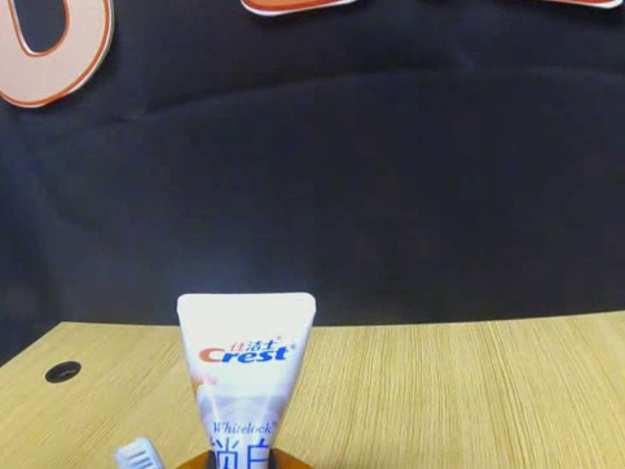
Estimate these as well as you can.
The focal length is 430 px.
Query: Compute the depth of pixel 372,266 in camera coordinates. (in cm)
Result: 46.8
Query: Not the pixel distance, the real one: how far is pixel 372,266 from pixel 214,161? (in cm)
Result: 22.3
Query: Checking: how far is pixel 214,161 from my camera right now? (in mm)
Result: 457
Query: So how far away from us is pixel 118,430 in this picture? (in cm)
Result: 33.5
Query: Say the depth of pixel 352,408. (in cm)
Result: 35.2
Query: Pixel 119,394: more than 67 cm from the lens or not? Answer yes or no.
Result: No
